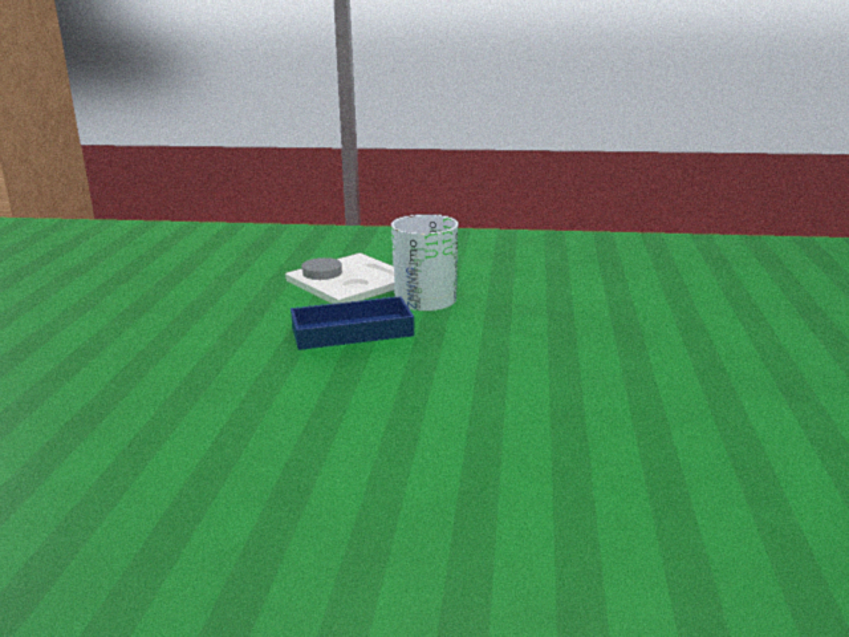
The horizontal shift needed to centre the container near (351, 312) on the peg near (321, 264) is 0.139 metres.
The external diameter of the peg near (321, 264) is 0.042 metres.
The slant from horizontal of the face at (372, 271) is 6°.
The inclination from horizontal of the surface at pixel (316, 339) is 90°.
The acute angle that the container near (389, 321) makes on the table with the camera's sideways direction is 15°.
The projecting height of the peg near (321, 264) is 0.010 metres.
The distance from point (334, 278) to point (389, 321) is 0.148 metres.
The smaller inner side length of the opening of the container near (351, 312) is 0.046 metres.
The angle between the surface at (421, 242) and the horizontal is 90°.
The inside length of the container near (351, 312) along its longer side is 0.099 metres.
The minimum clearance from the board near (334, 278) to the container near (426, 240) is 0.010 metres.
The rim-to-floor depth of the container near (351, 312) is 0.017 metres.
